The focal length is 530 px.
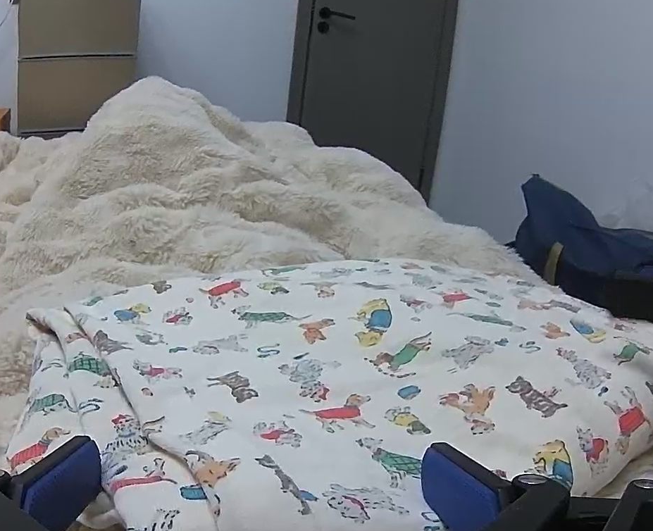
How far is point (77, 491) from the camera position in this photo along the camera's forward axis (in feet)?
0.34

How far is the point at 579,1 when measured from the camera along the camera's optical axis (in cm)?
175.0

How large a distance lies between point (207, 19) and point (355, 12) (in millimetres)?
649

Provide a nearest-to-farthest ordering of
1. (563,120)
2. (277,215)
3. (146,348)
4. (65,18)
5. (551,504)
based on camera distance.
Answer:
(551,504) < (146,348) < (277,215) < (65,18) < (563,120)

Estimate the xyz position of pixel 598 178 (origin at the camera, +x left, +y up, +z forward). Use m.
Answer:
(-1.013, 0.341, 1.784)

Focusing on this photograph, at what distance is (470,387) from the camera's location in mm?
192

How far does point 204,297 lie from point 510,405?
0.15 metres

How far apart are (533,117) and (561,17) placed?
1.475 feet

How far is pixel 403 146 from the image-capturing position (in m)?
2.51

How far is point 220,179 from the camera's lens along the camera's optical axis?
1.857 feet

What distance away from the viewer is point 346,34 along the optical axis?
7.178ft

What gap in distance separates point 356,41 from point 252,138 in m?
1.63

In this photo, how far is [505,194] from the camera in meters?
2.22

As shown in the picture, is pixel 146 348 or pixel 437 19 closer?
pixel 146 348

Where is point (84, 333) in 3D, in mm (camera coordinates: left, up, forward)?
(106, -29, 217)

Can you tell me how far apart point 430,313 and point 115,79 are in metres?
1.61

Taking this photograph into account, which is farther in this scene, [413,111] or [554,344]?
[413,111]

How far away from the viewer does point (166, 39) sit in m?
1.91

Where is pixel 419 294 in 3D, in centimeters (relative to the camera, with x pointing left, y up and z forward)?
(-4.5, -1.4, 25.8)

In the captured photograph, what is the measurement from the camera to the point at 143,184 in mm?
561

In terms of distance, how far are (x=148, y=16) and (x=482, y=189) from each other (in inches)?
62.60

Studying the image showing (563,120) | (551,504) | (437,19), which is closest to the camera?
(551,504)

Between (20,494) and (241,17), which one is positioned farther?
(241,17)
